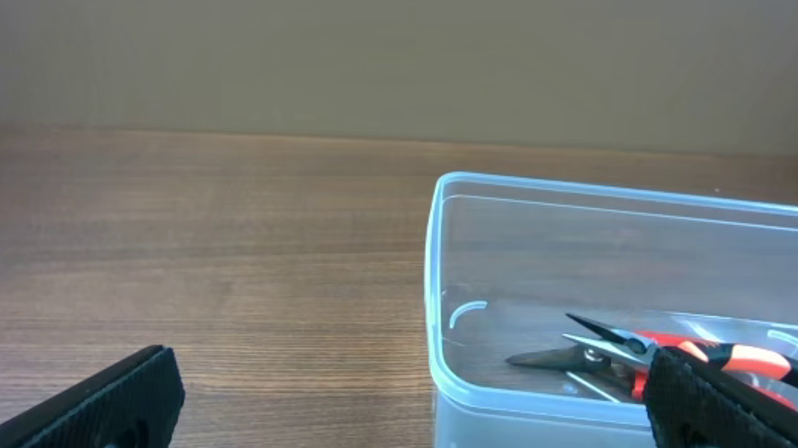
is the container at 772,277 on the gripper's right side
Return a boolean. True
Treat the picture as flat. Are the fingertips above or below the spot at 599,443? Above.
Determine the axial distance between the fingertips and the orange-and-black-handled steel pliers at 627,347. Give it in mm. 179 millimeters.
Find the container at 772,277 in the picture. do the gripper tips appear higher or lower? Lower.
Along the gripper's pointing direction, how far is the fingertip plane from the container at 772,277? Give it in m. 0.232 meters.
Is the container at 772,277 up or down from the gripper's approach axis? Down.
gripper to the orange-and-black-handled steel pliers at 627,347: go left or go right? Right.
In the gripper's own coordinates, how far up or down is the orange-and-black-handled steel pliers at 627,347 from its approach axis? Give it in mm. 162 millimeters down.
